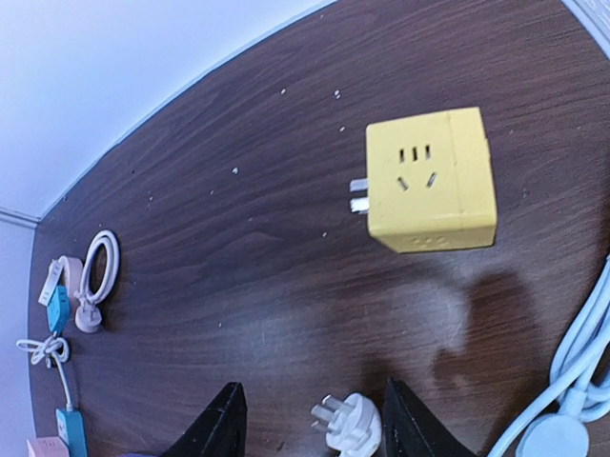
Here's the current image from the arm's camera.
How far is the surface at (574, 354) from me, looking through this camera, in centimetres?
About 12.0 cm.
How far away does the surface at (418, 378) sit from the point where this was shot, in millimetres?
Roughly 172 mm from the viewpoint.
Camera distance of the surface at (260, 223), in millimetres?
About 258 mm.
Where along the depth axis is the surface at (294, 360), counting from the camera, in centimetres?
The depth is 21.5 cm.
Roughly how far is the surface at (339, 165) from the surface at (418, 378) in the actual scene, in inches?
About 6.1 in apart.
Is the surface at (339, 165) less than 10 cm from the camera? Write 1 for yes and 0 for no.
0
